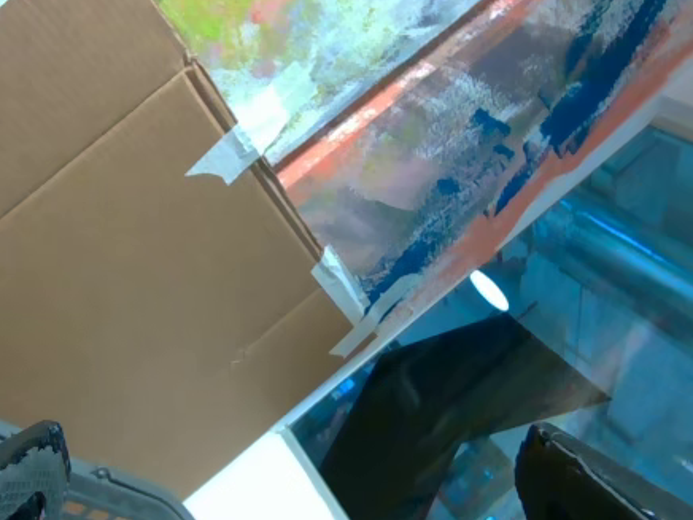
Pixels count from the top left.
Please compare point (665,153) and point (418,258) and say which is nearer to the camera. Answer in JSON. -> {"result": "point (418,258)"}
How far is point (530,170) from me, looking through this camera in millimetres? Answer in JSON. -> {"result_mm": 886}
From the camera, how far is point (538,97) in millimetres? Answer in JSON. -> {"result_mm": 788}
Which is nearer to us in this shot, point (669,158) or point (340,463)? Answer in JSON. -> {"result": "point (340,463)"}
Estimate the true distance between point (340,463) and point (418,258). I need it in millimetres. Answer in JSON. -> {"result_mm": 368}
